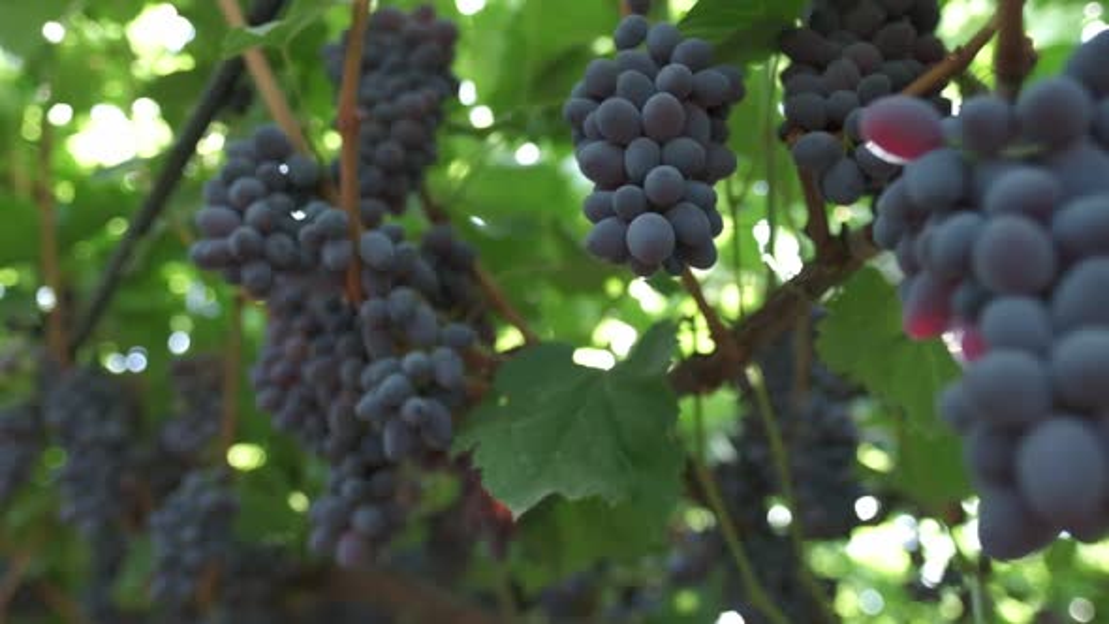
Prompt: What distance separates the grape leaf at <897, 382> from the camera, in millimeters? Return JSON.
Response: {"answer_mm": 807}

